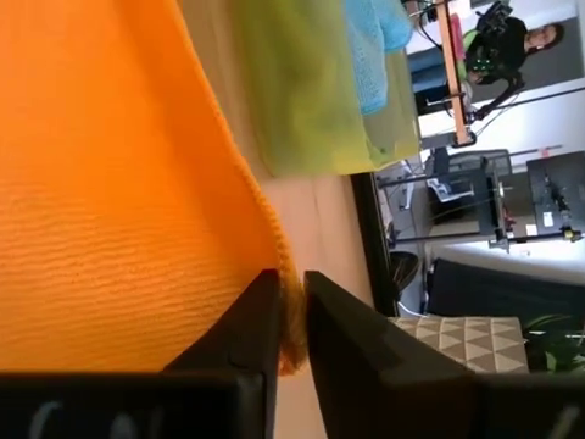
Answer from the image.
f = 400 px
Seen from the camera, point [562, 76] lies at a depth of 3255 mm.
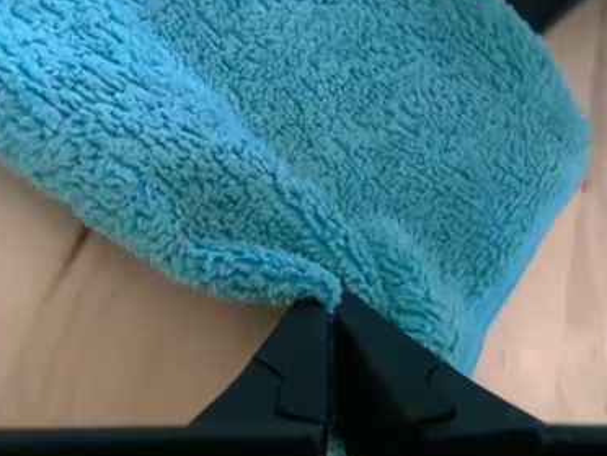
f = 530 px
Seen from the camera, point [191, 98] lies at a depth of 122 mm.
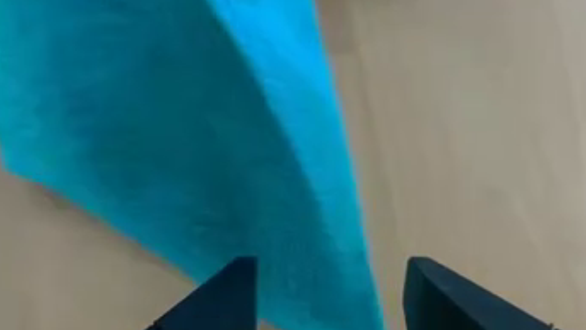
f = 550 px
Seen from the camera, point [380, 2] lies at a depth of 175 mm.
